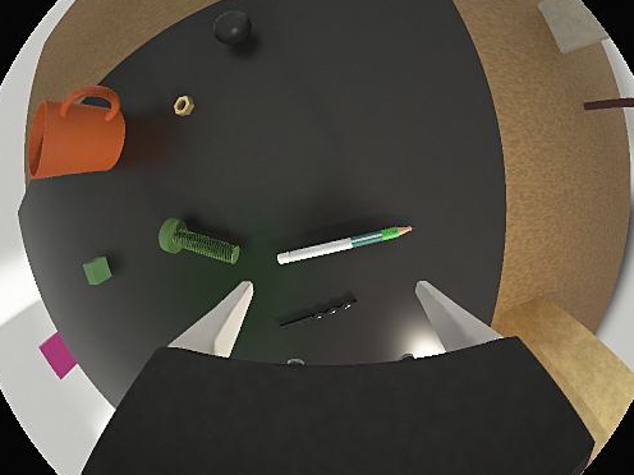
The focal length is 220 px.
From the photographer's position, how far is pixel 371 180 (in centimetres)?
16.2

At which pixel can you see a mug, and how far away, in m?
[99, 143], 0.127 m

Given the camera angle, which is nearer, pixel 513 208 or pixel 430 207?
pixel 430 207

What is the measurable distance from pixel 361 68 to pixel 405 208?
0.398ft

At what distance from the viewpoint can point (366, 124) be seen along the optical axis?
0.492 ft

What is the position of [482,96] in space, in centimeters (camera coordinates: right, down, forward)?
(15.1, -13.0, 13.1)

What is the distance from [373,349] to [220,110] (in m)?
0.271

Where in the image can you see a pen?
[341,244]

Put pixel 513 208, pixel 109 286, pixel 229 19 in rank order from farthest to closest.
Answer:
pixel 513 208, pixel 109 286, pixel 229 19

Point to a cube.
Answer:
(97, 271)

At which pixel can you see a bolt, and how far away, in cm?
[194,241], 16.1 cm

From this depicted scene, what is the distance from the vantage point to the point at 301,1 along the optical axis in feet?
0.383

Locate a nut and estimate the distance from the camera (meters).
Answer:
[180,105], 0.147 meters

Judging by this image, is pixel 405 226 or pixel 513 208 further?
pixel 513 208

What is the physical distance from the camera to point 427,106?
0.462 ft

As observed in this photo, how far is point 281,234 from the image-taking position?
17.8 centimetres

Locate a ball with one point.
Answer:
(231, 27)

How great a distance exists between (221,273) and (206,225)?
4.8 centimetres

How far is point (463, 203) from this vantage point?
160mm

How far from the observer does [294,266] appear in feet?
0.606

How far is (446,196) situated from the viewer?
160 millimetres

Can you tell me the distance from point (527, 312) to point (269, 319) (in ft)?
5.834

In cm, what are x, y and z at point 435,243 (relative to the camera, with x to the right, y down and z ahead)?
(10.2, 0.5, 17.2)
